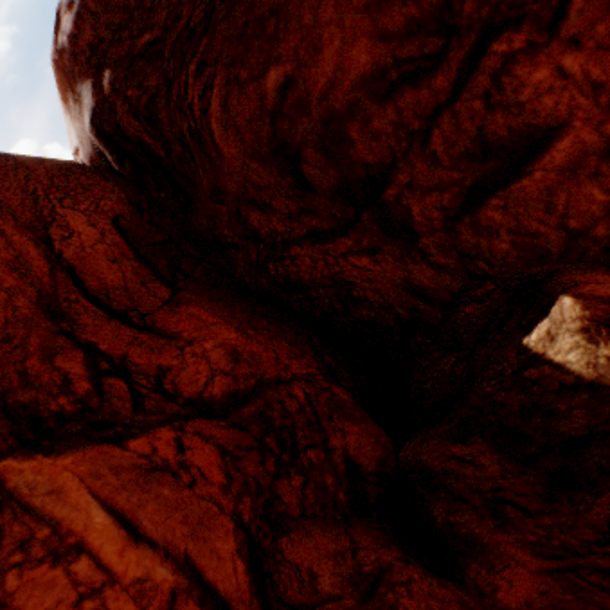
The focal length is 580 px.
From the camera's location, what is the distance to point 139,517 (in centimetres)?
591

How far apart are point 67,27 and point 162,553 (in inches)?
445

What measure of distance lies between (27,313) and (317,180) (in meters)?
4.86

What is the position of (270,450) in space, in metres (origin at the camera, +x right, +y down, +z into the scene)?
(-0.51, 2.03, 8.22)

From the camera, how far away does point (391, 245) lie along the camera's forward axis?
9585 millimetres

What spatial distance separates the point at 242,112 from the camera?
966 cm

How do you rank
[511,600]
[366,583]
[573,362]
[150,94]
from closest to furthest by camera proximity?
[511,600] → [366,583] → [573,362] → [150,94]

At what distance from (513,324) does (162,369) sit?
4.93 m

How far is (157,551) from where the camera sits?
227 inches

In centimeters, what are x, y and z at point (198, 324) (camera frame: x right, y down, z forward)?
(-179, 31, 950)

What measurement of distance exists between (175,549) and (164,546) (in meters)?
0.13

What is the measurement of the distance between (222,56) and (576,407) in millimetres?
7619

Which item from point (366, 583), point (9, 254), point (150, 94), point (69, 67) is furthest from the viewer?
point (69, 67)

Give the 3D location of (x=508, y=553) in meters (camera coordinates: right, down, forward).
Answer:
(2.00, 2.45, 5.96)

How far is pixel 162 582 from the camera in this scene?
5.59 m

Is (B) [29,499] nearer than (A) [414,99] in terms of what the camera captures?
Yes

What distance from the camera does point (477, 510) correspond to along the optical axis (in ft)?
21.9

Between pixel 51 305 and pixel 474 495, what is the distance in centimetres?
632

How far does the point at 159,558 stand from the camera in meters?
5.73

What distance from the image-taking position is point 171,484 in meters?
6.44

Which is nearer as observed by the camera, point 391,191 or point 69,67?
point 391,191

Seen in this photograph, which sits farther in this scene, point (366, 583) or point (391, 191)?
point (391, 191)

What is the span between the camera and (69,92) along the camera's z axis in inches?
503
